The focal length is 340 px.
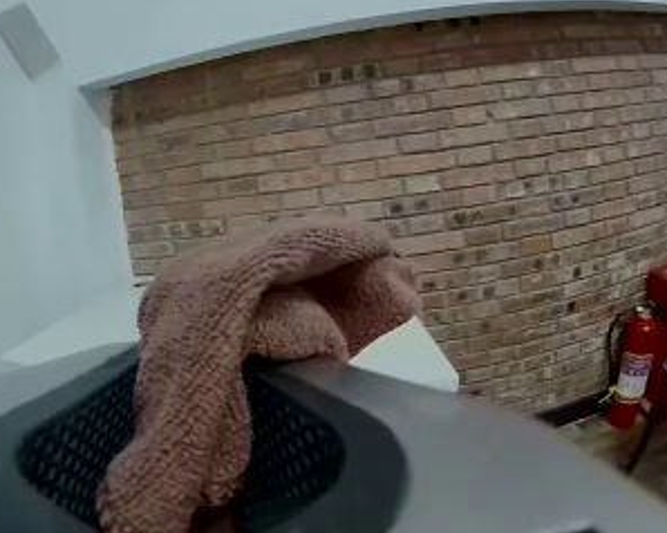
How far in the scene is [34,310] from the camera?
2.499 ft

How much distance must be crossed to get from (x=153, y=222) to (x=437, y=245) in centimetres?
92.5

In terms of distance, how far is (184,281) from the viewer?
0.09 m

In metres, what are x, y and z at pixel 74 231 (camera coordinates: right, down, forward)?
(-0.753, -0.072, 0.811)

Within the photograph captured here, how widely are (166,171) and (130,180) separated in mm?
143

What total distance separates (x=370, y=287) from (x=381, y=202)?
0.99m

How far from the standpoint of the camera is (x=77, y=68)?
716mm

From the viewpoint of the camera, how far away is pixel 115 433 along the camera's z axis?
8.1cm

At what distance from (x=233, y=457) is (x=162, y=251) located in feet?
3.63

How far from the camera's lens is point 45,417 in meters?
0.05

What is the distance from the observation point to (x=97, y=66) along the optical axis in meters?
0.74

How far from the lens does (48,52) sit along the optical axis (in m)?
0.62

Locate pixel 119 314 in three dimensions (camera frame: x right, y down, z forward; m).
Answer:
(-0.504, 0.144, 0.734)

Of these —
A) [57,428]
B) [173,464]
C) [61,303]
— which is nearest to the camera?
[57,428]

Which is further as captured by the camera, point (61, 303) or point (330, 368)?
point (61, 303)

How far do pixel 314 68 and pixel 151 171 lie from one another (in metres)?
0.64

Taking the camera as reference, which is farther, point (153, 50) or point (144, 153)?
point (144, 153)

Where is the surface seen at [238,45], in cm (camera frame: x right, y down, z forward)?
(-22.5, -61.6, 80.7)

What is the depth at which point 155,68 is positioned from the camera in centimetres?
79.7

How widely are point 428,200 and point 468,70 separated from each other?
0.42m

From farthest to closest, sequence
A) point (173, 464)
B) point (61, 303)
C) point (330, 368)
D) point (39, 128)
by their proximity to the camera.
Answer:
point (61, 303)
point (39, 128)
point (330, 368)
point (173, 464)

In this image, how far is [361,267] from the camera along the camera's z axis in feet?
0.39
